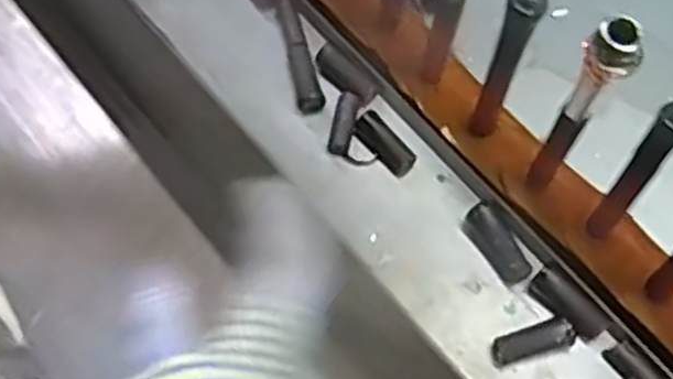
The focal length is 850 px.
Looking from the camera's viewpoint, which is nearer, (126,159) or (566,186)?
(566,186)

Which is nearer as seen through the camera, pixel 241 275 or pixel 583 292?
pixel 241 275

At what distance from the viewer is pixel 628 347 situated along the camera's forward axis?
0.51 m

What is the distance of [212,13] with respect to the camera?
620mm

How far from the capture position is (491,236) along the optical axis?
20.80 inches

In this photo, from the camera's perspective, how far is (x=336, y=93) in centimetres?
58.5

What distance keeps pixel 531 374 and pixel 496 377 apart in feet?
0.08

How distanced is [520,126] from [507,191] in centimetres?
4.4

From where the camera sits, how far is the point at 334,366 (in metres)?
0.68

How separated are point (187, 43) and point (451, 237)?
0.23 metres

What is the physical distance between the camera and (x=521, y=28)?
0.45 meters

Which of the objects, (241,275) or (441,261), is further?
(441,261)

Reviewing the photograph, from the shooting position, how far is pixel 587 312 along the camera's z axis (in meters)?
0.51

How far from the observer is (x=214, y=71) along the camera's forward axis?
0.60 meters

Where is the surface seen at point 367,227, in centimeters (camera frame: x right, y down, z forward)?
(2.1, 2.4, 55.0)

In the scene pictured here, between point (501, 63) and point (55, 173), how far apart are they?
0.47 m

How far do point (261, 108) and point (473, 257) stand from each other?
0.577 ft

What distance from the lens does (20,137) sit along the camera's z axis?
790 millimetres

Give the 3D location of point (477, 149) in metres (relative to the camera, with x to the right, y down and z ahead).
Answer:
(0.094, -0.027, 0.556)

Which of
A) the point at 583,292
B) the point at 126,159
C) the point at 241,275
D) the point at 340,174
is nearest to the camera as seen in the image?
the point at 241,275

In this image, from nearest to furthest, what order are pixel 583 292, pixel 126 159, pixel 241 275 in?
pixel 241 275, pixel 583 292, pixel 126 159

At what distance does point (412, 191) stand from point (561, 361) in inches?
5.64

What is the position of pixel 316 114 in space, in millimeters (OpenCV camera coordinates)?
(-13, -52, 581)
